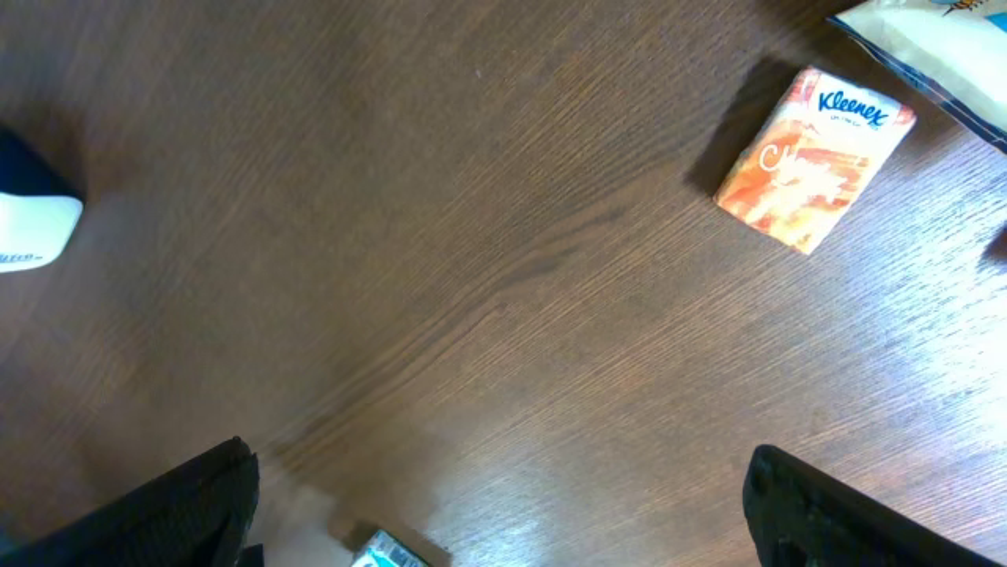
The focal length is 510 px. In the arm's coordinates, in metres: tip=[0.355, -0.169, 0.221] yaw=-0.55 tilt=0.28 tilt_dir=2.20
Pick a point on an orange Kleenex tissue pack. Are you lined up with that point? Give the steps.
Orange Kleenex tissue pack: at (834, 133)
Going straight down, the gripper lands at: (601, 224)
Error right in the image ≈ 0.105 m
Error up in the image ≈ 0.055 m
Image right, in the arm's axes = (cos(yaw), sin(yaw)) = (cos(-0.55), sin(-0.55)) = (0.853, -0.523)
Image up, in the arm's axes = (-sin(yaw), cos(yaw)) = (0.523, 0.853)
Move = error right × image right + error up × image up = 0.105 × (0.853, -0.523) + 0.055 × (0.523, 0.853) = (0.118, -0.008) m
New position = tip + move = (0.355, -0.169) + (0.118, -0.008) = (0.473, -0.177) m
Length of the move = √(0.118² + (-0.008)²) = 0.118 m
Lined up (within 0.02 m)? 0.118 ≥ 0.02, so no
